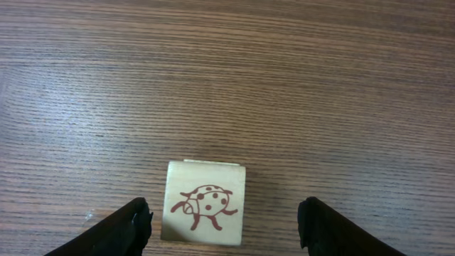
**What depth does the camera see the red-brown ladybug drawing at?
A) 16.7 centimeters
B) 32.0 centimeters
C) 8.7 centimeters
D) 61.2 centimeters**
C) 8.7 centimeters

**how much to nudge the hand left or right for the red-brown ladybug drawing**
Left by 0.7 centimeters

